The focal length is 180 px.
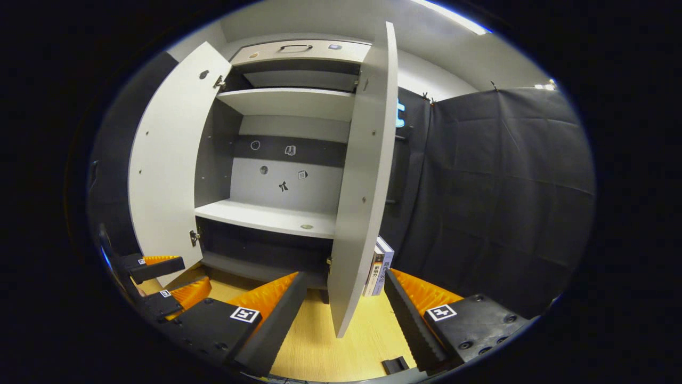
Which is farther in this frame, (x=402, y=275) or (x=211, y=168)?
(x=211, y=168)

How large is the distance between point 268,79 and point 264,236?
77.0 centimetres

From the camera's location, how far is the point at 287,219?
20.50 inches

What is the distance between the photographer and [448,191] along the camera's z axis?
0.94 meters

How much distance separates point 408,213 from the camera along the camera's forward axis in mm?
1228

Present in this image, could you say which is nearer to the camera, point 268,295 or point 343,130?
point 268,295

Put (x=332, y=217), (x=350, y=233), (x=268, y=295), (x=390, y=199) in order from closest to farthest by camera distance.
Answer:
(x=268, y=295), (x=350, y=233), (x=332, y=217), (x=390, y=199)

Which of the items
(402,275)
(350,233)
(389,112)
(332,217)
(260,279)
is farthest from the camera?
(332,217)

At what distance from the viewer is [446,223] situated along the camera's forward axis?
934 mm

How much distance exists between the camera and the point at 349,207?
317 mm

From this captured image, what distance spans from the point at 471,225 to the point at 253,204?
1.10 metres

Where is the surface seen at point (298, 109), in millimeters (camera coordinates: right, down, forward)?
(-160, -362, 540)

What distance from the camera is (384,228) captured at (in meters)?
1.20

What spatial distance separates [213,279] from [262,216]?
432 mm

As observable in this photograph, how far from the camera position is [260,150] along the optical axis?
62.2cm

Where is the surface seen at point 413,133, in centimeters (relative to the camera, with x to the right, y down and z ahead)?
(54.0, -53.8, 112.2)

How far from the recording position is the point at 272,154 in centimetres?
63.2

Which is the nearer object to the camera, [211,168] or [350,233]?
[350,233]

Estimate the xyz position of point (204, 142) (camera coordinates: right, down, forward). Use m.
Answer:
(-0.443, -0.196, 0.391)

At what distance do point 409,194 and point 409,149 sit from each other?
377 mm

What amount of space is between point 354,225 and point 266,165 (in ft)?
1.75

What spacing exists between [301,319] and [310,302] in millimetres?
104

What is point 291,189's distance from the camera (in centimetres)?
66.7
